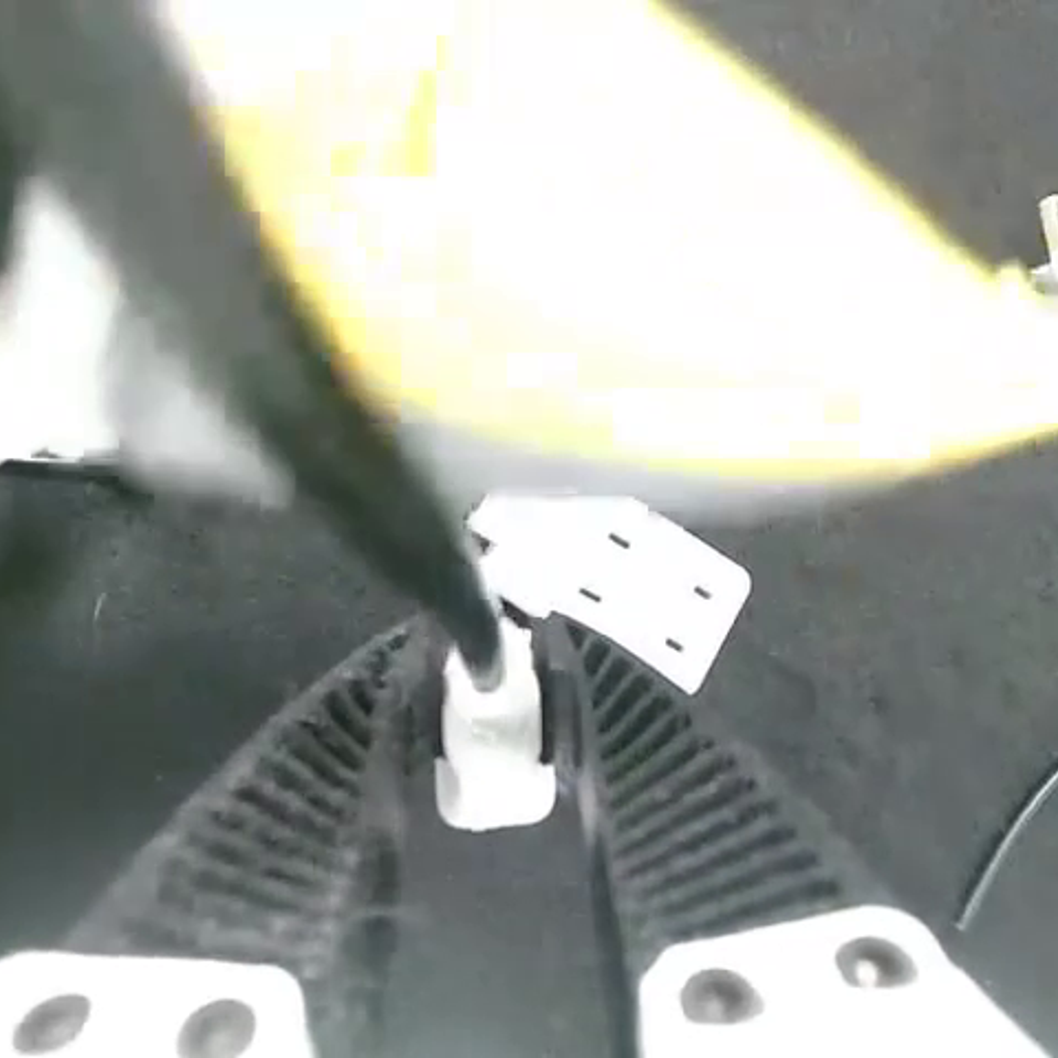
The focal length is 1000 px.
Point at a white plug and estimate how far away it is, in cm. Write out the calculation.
Location: (492, 761)
Edge pixels: (442, 731), (540, 717)
Size in the image = sqrt((540 - 442)^2 + (731 - 717)^2) = 99 px
Physical size ≈ 1.2 cm
Depth = focal length * physical size / size in the image = 1000 * 1.2 / 99 = 12.1 cm
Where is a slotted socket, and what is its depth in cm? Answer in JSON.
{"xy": [611, 578], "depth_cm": 21.2}
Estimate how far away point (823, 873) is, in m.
0.087
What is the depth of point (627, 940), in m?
0.082
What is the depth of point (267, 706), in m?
0.199
